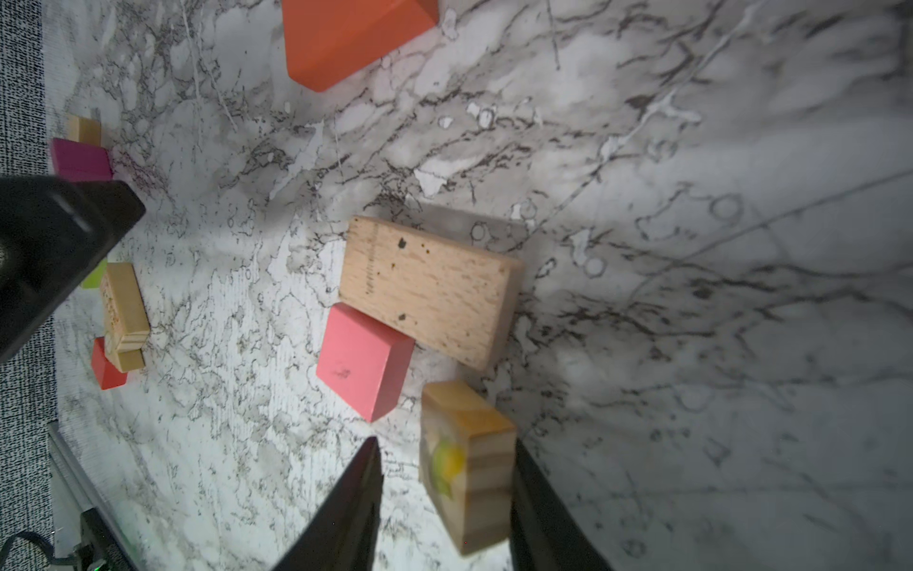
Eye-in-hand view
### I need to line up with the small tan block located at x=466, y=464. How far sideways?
Right 0.006 m.

